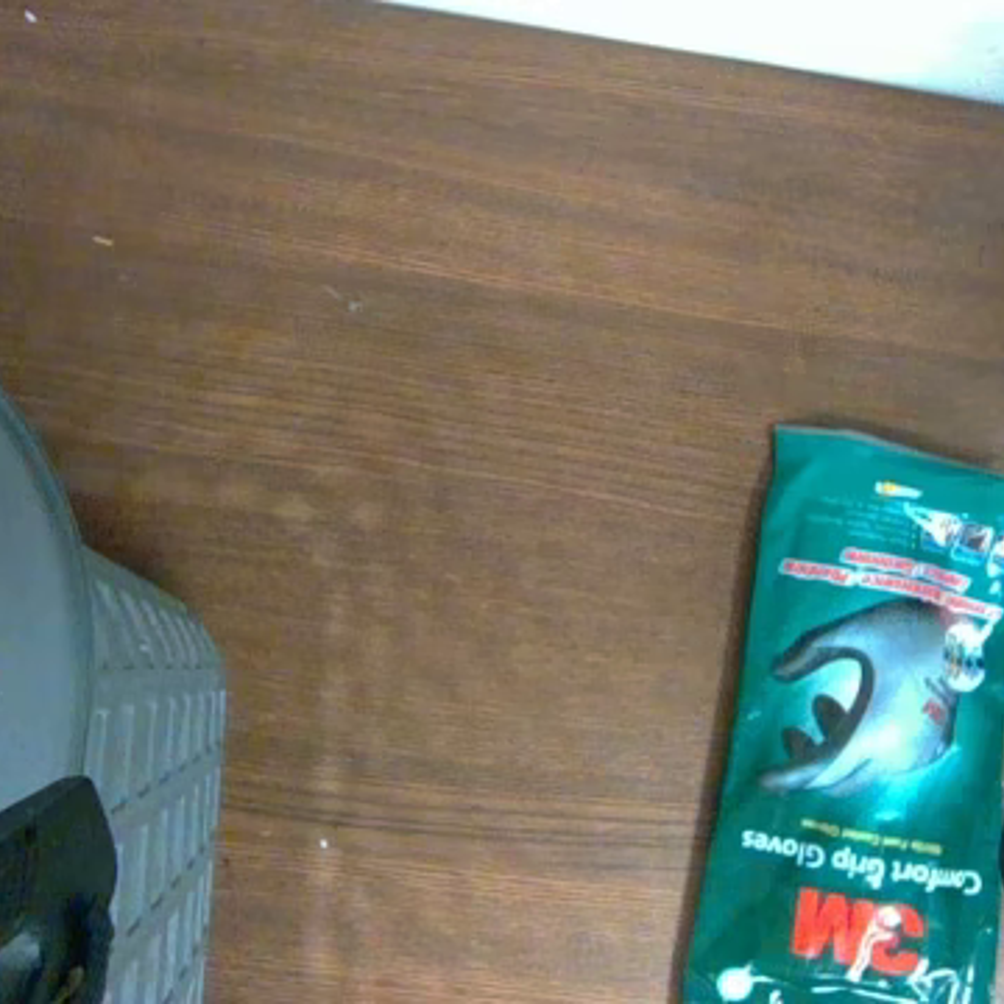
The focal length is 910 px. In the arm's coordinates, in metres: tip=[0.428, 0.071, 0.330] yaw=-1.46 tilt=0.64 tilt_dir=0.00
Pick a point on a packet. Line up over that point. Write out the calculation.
Packet: at (849, 910)
Spot straight below the gripper: (498, 704)
Error right in the image ≈ 0.160 m
Error up in the image ≈ -0.089 m
Image right, in the arm's axes = (cos(yaw), sin(yaw)) = (cos(-1.46), sin(-1.46)) = (0.111, -0.994)
Image up, in the arm's axes = (-sin(yaw), cos(yaw)) = (0.994, 0.111)
Move = error right * image right + error up * image up = 0.160 * (0.111, -0.994) + (-0.089) * (0.994, 0.111) = (-0.071, -0.169) m
Target = tip + move = (0.428, 0.071) + (-0.071, -0.169) = (0.357, -0.098) m
Distance to move = sqrt((-0.071)^2 + (-0.169)^2) = 0.183 m
Already lined up (within 0.02 m)? 0.183 >= 0.02, so no
